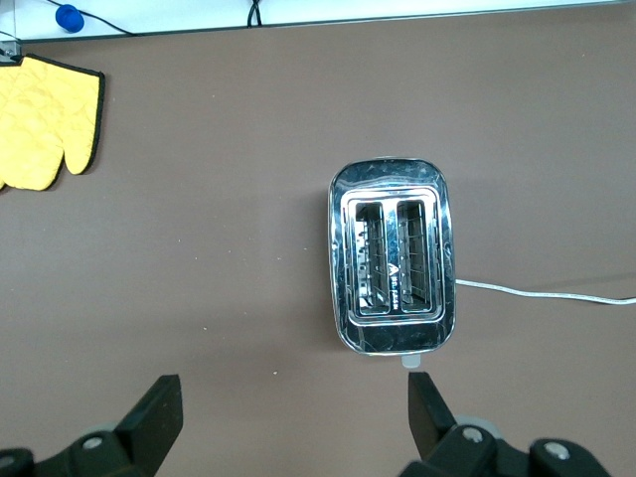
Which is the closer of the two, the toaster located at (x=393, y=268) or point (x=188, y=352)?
the toaster located at (x=393, y=268)
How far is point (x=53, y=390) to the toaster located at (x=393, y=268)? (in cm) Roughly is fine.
62 centimetres
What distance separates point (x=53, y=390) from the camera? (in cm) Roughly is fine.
66 centimetres
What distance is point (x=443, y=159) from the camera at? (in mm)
657 millimetres
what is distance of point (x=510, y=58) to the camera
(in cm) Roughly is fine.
66 centimetres
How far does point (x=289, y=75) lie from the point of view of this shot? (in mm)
667 millimetres
